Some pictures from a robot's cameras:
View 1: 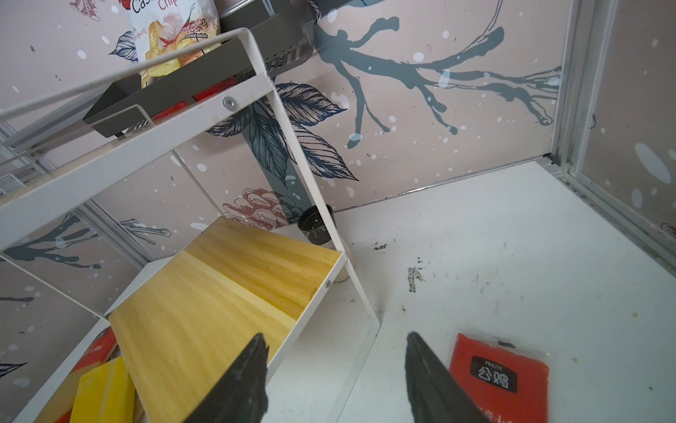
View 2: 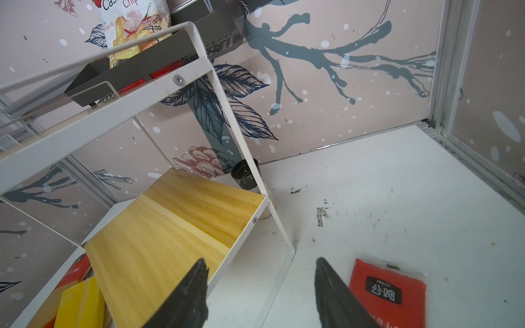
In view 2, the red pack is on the right.
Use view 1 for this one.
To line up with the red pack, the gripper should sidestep right.
